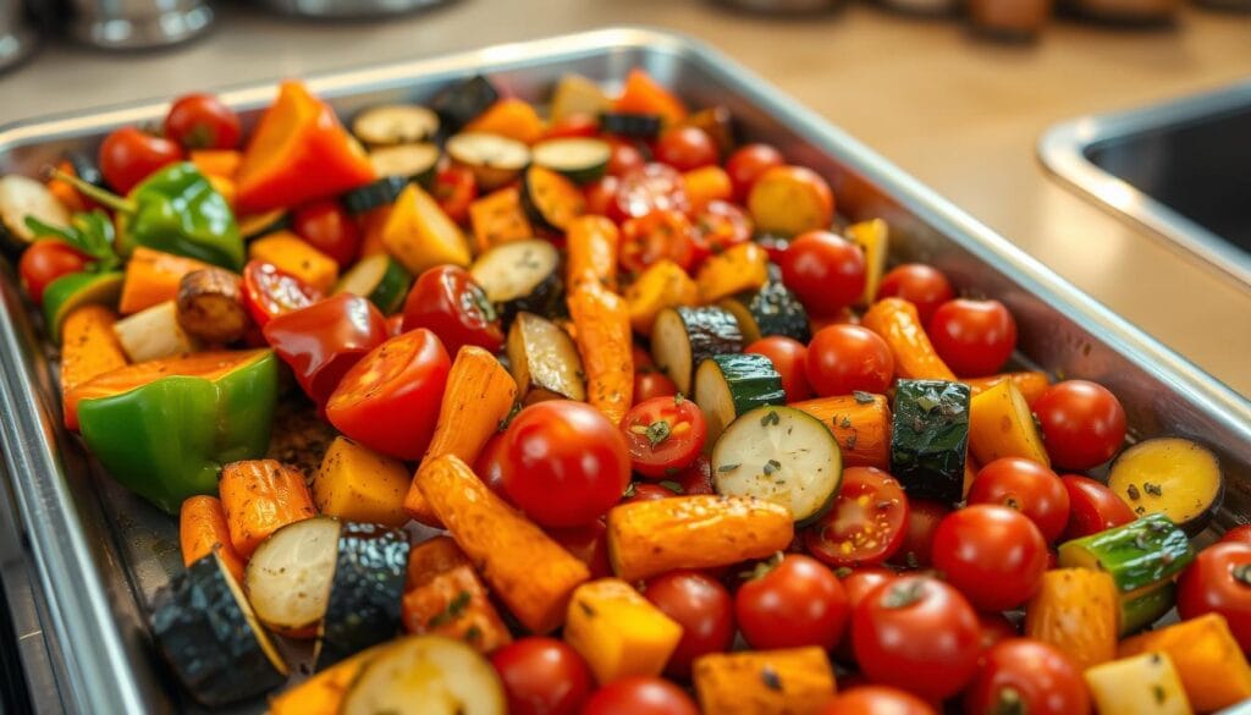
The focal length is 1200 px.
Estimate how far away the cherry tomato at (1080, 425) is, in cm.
37.1
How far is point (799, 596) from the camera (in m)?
0.298
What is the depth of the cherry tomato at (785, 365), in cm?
39.6
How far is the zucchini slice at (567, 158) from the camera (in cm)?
49.8
